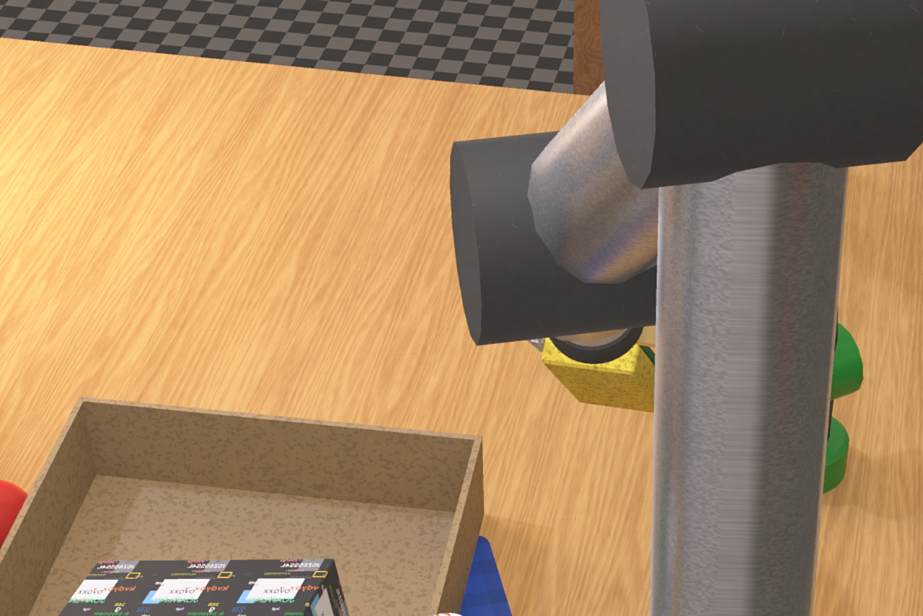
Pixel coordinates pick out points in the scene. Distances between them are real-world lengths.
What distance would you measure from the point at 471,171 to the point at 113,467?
58.6 centimetres

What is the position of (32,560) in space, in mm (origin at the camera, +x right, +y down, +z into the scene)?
(-298, 175, 1395)

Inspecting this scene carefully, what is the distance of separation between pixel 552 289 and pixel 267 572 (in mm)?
302

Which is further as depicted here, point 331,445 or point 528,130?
point 528,130

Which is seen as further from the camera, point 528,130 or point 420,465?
point 528,130

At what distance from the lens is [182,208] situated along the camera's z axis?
5.906 ft

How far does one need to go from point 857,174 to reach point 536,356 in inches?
15.46

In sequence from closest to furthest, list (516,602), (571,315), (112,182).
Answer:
(571,315) → (516,602) → (112,182)

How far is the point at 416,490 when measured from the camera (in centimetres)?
146.3

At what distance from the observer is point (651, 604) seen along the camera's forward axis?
102.9 cm

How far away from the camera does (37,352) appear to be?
163.8cm

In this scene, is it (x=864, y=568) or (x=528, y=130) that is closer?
(x=864, y=568)

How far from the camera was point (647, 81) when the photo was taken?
2.671 feet

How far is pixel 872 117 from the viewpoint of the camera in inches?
32.46

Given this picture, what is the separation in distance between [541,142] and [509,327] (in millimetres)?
97

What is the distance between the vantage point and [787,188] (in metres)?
0.850

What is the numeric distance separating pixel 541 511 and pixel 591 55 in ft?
5.501

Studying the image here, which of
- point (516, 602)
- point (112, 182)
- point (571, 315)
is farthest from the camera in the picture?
point (112, 182)

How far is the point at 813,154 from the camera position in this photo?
83.6 cm

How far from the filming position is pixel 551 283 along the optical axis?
1015mm

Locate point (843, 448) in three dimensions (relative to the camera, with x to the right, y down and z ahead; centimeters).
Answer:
(27.9, 10.3, 147.0)

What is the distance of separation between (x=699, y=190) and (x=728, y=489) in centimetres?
15.7

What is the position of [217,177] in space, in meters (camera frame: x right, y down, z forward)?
(-0.223, -0.119, 1.838)
